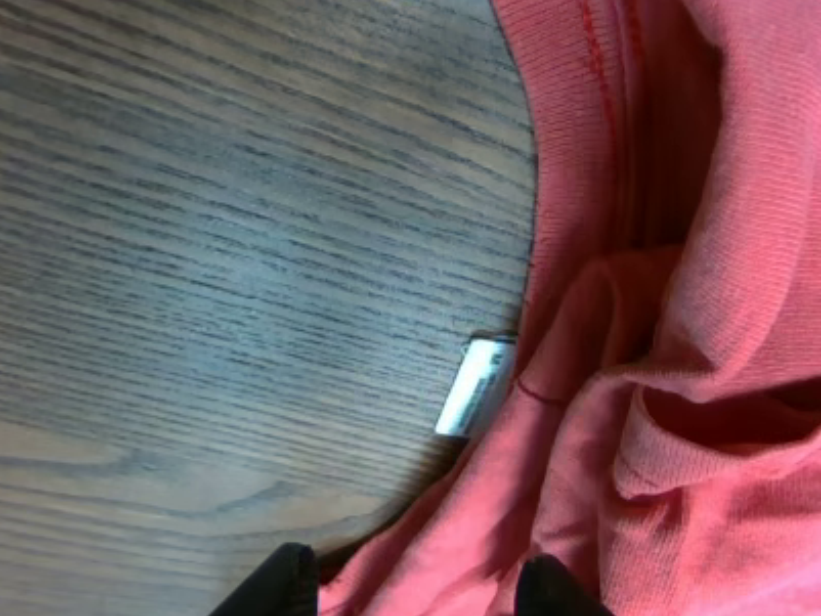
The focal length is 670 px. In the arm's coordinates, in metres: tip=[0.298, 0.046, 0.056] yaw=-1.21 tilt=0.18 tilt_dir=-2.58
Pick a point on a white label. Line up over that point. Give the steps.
White label: at (482, 381)
Going straight down, the gripper lands at: (408, 318)
Error right in the picture ~ 0.019 m
Error up in the picture ~ -0.019 m
Picture right, in the arm's axes = (cos(yaw), sin(yaw)) = (cos(-1.21), sin(-1.21)) = (0.353, -0.936)
Picture up, in the arm's axes = (-sin(yaw), cos(yaw)) = (0.936, 0.353)
Move = error right * picture right + error up * picture up = 0.019 * (0.353, -0.936) + (-0.019) * (0.936, 0.353) = (-0.011, -0.024) m
New position = tip + move = (0.298, 0.046) + (-0.011, -0.024) = (0.287, 0.022) m
Length of the move = sqrt((-0.011)**2 + (-0.024)**2) = 0.026 m
Lined up before the move (within 0.02 m)? 0.026 >= 0.02, so no
